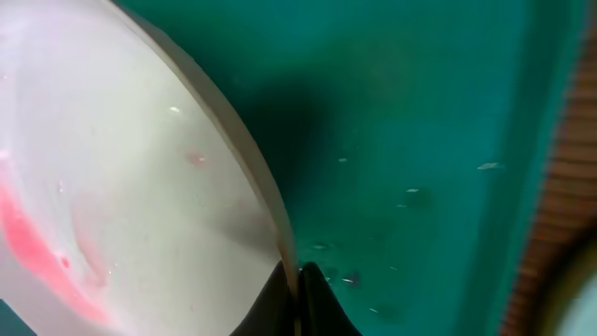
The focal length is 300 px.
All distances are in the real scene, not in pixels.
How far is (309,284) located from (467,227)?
12.7 centimetres

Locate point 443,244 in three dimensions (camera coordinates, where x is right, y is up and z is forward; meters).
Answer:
(0.082, -0.043, 0.168)

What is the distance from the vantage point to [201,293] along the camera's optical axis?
0.123 metres

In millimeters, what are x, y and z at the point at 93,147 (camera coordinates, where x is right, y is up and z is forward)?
(-82, 8, 121)

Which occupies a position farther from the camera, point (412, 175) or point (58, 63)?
point (412, 175)

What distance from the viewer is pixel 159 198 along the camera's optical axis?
118 mm

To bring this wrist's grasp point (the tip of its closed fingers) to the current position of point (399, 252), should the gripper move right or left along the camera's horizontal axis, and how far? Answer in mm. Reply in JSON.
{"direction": "right", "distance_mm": 59}

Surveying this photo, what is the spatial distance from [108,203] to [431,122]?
157mm

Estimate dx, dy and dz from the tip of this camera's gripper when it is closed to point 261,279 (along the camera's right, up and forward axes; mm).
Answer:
(-12, -6, 15)

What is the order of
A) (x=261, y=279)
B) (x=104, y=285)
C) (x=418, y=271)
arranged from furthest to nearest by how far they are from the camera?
(x=418, y=271) → (x=104, y=285) → (x=261, y=279)

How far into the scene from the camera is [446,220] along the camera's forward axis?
165 mm

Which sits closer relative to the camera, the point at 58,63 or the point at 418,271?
the point at 58,63

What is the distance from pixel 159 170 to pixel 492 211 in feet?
0.543

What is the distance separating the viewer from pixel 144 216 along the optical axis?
0.123 meters

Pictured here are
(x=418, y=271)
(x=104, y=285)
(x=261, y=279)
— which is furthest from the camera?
(x=418, y=271)

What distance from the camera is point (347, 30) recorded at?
15.1cm

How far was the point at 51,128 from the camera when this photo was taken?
125 millimetres

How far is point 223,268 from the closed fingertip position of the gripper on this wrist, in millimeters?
35

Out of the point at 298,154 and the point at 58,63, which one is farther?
the point at 298,154

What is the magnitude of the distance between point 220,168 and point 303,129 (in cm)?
6.9

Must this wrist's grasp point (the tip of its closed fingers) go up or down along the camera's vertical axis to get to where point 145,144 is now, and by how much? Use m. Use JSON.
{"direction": "up", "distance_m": 0.043}

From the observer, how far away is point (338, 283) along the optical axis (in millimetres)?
179

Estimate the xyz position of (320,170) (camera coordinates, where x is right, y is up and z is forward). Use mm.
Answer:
(14, -2, 167)

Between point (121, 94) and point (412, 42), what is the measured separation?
0.133 meters

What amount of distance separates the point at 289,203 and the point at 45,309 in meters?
0.135

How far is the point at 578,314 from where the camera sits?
0.153m

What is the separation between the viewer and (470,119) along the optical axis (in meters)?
0.154
